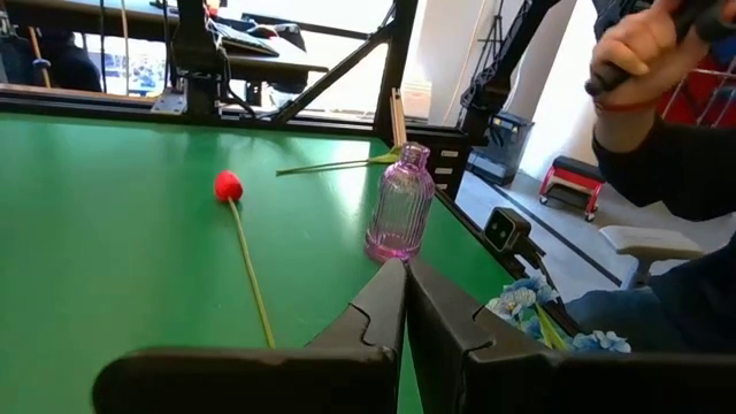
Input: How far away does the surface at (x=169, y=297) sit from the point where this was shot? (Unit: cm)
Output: 32.4
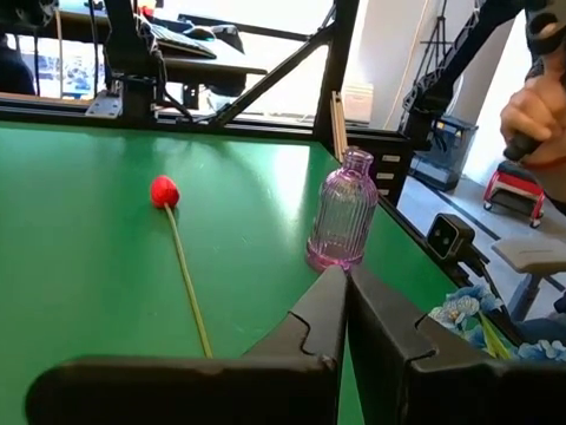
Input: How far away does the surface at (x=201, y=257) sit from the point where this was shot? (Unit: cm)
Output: 40.9
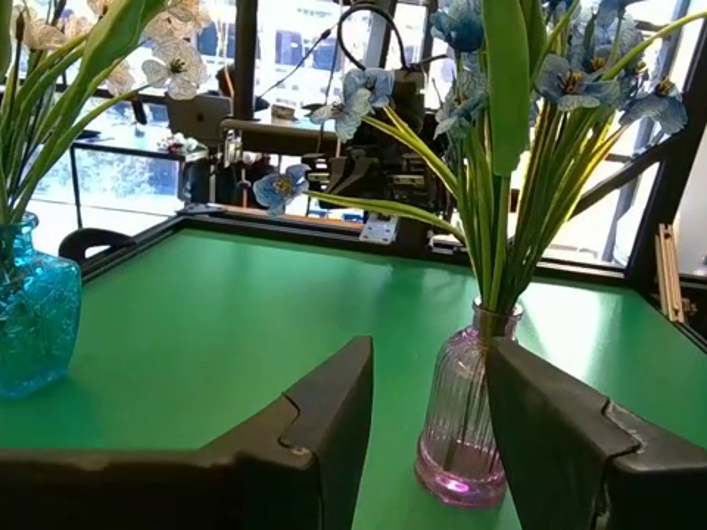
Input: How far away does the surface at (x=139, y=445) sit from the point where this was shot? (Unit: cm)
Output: 33.2
